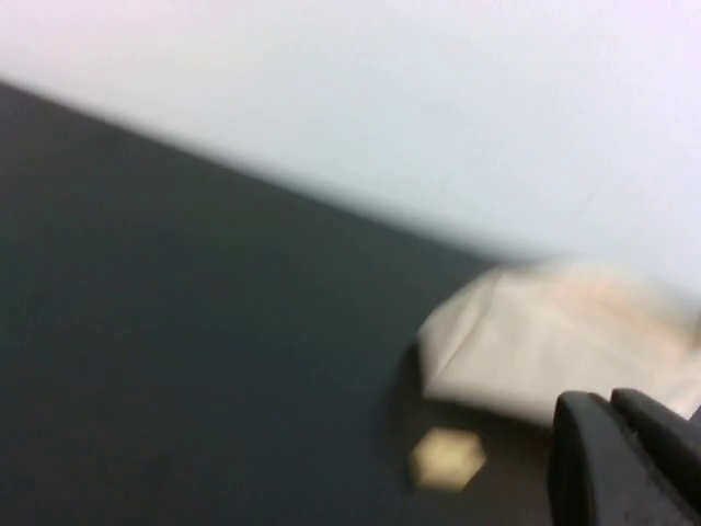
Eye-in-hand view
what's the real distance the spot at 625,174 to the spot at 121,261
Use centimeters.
~46.0 centimeters

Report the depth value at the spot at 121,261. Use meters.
The camera is 0.457 meters from the spot at 121,261.

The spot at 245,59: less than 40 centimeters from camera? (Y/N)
N

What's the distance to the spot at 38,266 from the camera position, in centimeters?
42.2 centimeters, roughly.

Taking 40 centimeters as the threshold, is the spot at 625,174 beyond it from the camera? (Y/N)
Y

